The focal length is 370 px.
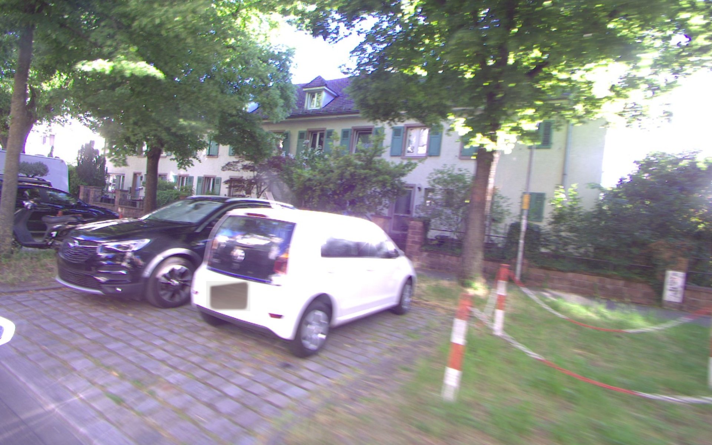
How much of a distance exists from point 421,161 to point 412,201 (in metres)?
2.92

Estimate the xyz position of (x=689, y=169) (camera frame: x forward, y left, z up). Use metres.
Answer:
(10.15, -9.19, 1.68)

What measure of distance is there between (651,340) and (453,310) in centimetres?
290

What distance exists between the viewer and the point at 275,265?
350cm

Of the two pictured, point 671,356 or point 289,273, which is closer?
point 289,273

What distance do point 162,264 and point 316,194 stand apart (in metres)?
8.87

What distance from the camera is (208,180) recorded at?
24981mm

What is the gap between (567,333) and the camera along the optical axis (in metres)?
5.37

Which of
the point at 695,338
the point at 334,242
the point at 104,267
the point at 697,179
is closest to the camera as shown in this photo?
the point at 334,242

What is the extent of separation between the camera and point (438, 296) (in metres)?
7.28

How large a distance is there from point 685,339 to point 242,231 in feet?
21.7

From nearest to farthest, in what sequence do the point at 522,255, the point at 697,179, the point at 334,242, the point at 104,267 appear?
the point at 334,242 < the point at 104,267 < the point at 522,255 < the point at 697,179

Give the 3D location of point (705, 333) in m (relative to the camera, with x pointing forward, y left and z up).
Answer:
(6.11, -5.81, -1.63)

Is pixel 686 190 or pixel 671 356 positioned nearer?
pixel 671 356

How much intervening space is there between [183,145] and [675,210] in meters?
16.4

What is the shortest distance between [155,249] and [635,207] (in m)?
12.1

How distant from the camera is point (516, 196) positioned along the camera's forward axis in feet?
47.8

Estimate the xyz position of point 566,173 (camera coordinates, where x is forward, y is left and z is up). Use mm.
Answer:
(13609, -7762, 2111)

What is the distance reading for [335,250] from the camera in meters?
4.13

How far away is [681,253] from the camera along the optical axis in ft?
29.0

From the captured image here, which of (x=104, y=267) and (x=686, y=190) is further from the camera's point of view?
(x=686, y=190)

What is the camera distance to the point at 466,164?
15686mm

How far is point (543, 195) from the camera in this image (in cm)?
1405
